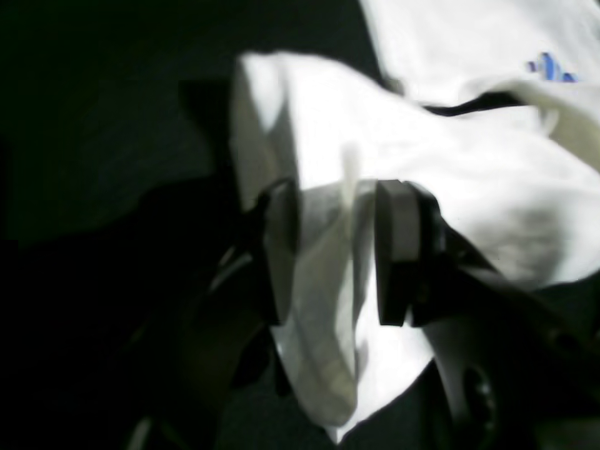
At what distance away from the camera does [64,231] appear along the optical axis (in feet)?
0.42

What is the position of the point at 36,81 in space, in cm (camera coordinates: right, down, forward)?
(-8.7, -4.8, 12.6)

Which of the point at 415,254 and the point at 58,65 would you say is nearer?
the point at 415,254

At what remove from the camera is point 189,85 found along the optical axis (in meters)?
0.15

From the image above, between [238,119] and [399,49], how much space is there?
0.11m

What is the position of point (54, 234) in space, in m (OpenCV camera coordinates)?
(-0.082, 0.003, 0.126)

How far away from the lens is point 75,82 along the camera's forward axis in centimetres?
13.0

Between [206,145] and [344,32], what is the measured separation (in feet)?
0.34

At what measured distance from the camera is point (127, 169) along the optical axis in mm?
136

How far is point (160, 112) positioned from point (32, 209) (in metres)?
0.06

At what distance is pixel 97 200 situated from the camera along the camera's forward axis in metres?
0.13

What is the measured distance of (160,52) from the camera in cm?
14.3

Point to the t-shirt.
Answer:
[500,206]

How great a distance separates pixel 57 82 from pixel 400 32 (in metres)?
0.17

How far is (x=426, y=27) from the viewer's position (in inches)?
7.67

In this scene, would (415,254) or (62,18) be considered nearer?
(415,254)

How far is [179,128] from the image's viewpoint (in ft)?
0.47
